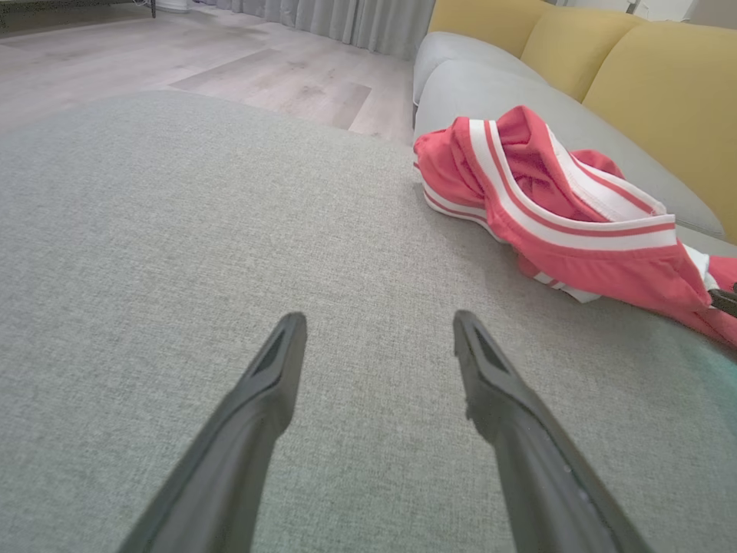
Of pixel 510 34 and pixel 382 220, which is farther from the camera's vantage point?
pixel 510 34

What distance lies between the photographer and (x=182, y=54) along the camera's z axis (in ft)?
6.207

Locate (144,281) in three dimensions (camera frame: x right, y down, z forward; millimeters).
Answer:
(-116, 3, 196)

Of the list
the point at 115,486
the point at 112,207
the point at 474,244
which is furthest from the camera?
the point at 474,244

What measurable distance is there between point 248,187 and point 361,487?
21.6 cm

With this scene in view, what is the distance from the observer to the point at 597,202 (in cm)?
21.3

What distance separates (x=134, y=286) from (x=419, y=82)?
72.30 inches

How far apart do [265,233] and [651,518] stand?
9.95 inches

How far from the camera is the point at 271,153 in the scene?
333mm

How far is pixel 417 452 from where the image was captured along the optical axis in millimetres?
160

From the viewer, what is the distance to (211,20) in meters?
2.778

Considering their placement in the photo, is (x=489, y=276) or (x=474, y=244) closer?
(x=489, y=276)

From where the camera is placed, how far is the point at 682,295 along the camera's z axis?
0.198 meters

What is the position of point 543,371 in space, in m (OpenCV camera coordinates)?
(0.097, 0.053, 0.202)

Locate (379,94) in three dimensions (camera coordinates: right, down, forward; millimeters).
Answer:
(67, -1029, 2158)

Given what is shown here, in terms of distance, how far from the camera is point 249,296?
0.662ft

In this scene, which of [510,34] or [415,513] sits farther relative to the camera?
[510,34]

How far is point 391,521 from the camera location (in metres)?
0.142

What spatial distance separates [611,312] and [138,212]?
0.316m

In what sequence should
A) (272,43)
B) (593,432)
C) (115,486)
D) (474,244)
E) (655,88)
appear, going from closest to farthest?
(115,486) → (593,432) → (474,244) → (655,88) → (272,43)

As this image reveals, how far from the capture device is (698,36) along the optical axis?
96.5cm

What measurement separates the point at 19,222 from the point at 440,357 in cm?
24.8

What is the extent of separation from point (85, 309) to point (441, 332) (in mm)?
178
